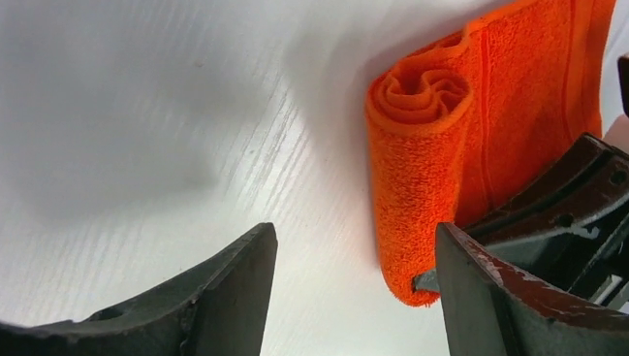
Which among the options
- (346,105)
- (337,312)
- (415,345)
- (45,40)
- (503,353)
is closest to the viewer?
(503,353)

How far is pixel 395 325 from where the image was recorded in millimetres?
291

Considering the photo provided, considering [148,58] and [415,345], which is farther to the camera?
[415,345]

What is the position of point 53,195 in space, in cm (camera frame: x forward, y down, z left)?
(13.1, 0.5, 7.6)

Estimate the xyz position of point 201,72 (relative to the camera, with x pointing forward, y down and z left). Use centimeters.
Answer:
(13.7, -3.3, 3.5)

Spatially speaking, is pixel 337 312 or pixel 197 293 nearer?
pixel 197 293

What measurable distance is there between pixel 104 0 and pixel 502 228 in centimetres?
19.7

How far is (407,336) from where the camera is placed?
12.17 inches

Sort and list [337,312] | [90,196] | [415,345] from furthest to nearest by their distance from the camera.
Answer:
[415,345]
[337,312]
[90,196]

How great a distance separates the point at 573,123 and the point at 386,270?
0.526 feet

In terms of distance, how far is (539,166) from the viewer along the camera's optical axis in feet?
0.828

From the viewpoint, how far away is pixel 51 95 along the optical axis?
11.9cm

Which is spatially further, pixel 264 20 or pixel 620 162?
pixel 620 162

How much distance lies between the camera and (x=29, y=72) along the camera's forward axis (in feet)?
0.373

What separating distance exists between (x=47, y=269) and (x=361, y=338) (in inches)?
7.47

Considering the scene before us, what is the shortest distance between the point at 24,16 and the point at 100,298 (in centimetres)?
9.3

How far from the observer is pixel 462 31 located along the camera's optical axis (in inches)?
7.08

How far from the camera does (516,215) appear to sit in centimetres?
21.4

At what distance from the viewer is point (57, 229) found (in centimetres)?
13.6

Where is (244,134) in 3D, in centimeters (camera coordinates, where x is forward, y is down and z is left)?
(15.6, -1.6, 2.5)

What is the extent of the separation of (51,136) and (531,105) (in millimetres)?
226

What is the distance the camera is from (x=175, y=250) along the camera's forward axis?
0.534 feet

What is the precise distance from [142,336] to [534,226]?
198 mm
